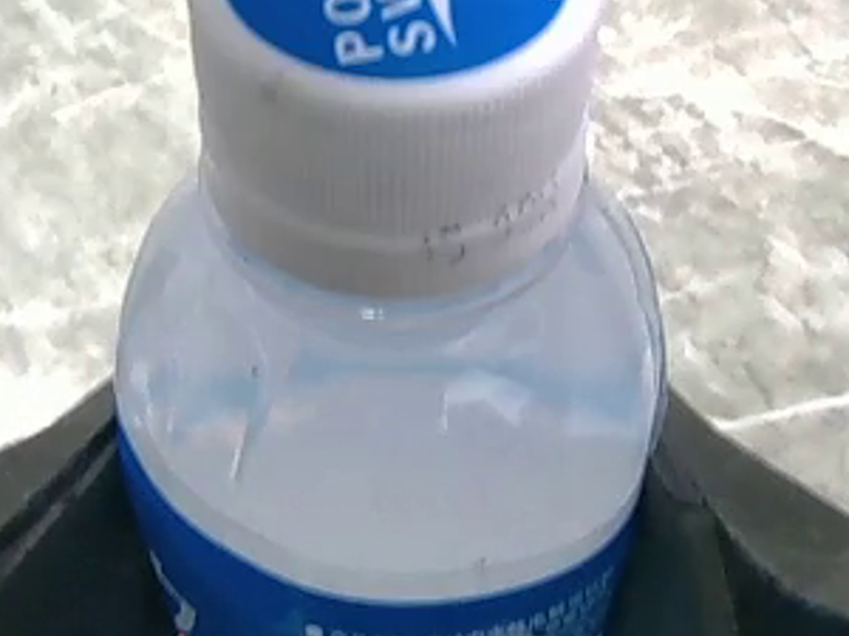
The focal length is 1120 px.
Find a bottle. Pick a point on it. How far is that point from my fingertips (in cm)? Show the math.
Where the fingertips would meet: at (394, 356), depth ≈ 14.9 cm
Bottle: at (391, 343), depth ≈ 9.0 cm
Forward = object depth - fingertip depth = 9.0 - 14.9 = -5.9 cm
Right of the fingertips ≈ 0.2 cm
Down from the fingertips ≈ -0.8 cm
Total distance = √(forward² + right² + down²) = √((-5.9)² + 0.2² + (-0.8)²) = 6.0 cm
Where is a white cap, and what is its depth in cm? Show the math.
Location: (391, 4)
Edges: (196, 73), (592, 73)
Span in the image = 592 - 196 = 396 px
Actual span ≈ 2.8 cm
Depth = focal length · actual span / span in the image = 1120 · 2.8 / 396 = 7.9 cm
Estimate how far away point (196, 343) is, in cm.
10.0
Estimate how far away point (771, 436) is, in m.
0.312
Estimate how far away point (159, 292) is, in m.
0.107
